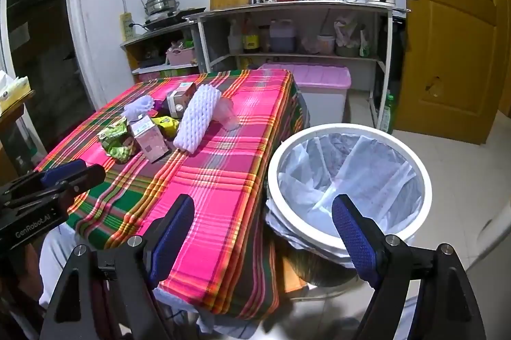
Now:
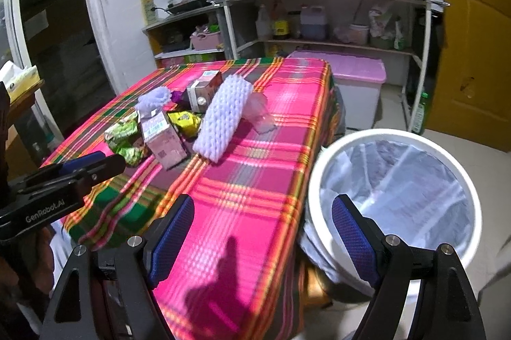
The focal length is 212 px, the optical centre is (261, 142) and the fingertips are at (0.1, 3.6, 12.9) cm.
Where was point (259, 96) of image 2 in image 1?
[226, 101]
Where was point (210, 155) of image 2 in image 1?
[188, 147]
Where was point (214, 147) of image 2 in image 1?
[191, 141]
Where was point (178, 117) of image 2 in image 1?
[160, 121]
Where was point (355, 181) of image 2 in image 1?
[315, 171]
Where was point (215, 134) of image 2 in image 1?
[191, 131]
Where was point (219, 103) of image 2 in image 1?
[194, 107]
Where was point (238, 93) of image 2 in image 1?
[209, 98]
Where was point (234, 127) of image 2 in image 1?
[206, 125]
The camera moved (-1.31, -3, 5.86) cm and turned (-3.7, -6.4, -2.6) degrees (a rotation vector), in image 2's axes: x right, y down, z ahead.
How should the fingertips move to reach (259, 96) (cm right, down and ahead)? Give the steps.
Same point in image 1: (226, 101)
Lens distortion: too large to triangulate
Depth by eye: about 27.7 cm
Right of the camera = (x - centre x) * depth / focal length = (259 - 261) * 27.7 / 212 = -0.3 cm
Down from the camera = (y - centre y) * depth / focal length = (96 - 142) * 27.7 / 212 = -6.0 cm
Offset = (right, down, depth) - fingertips = (-0.3, -6.0, 27.7) - (0.1, 3.6, 12.9) = (-0.4, -9.6, 14.8) cm
Would the fingertips close on that exact spot? no
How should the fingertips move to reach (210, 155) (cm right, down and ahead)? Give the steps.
Same point in image 1: (188, 147)
Lens distortion: small
Without the rotation = (188, 147) rotated by (3.7, 6.4, 2.6) degrees = (214, 131)
Shift in y = 131 - 155 = -24 px
Pixels from centre = 131 - 142 = -11 px
Depth = (focal length * move down - pixels from centre * move ahead) / shift = (212 * (-3) - (-11) * 5.86) / (-24) = (-636 - (-64.46)) / (-24) = -571.54 / (-24) = 23.8 cm
Right of the camera: about -5.9 cm
Down from the camera: about 1.4 cm
Offset = (right, down, depth) - fingertips = (-5.9, 1.4, 23.8) - (0.1, 3.6, 12.9) = (-6.0, -2.2, 10.9) cm
Would the fingertips close on that exact spot? no
